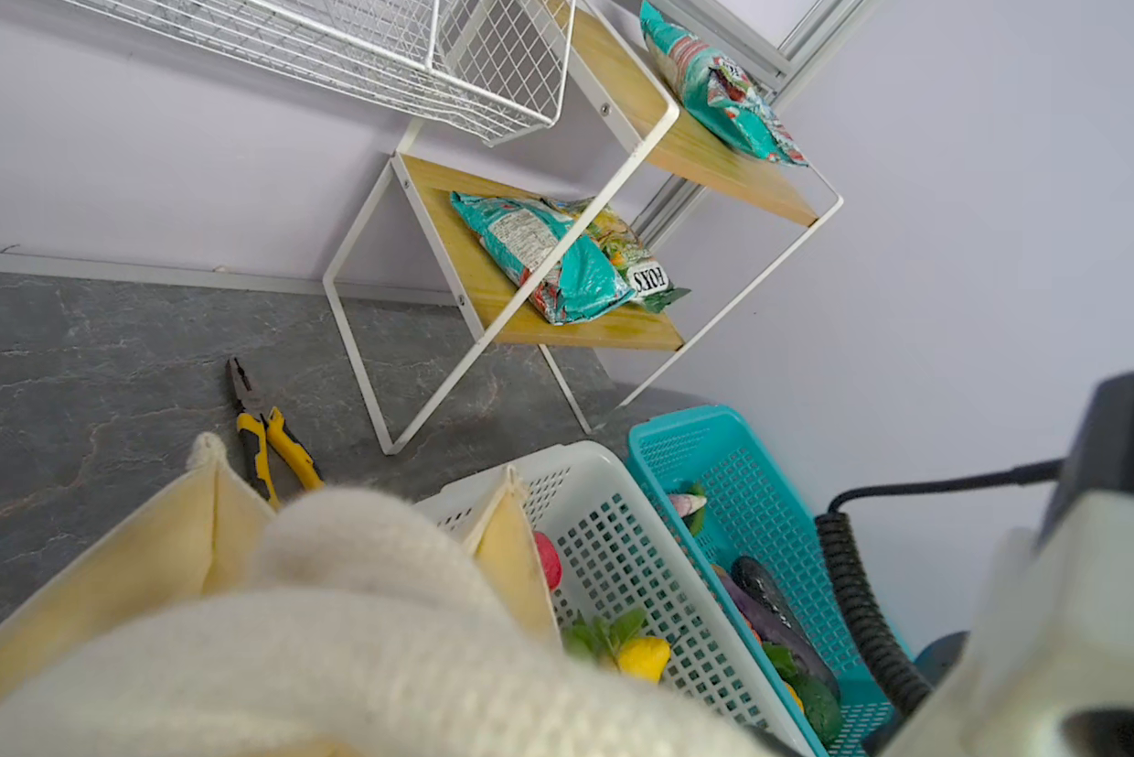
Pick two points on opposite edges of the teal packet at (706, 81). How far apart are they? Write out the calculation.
Physical size ≈ 17.3 cm
Opposite edges: (640, 15), (786, 161)
Size in pixels = √((786 − 640)² + (161 − 15)²) = 206 px
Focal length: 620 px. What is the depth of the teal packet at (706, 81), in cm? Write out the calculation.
Depth = focal length × physical size ÷ size in pixels = 620 × 17.3 ÷ 206 = 52.1 cm
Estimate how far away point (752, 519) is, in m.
0.754
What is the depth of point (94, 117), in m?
0.443
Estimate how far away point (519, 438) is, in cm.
67.6
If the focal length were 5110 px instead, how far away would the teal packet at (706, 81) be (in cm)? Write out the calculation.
Depth = focal length × physical size ÷ size in pixels = 5110 × 17.3 ÷ 206 = 429.1 cm
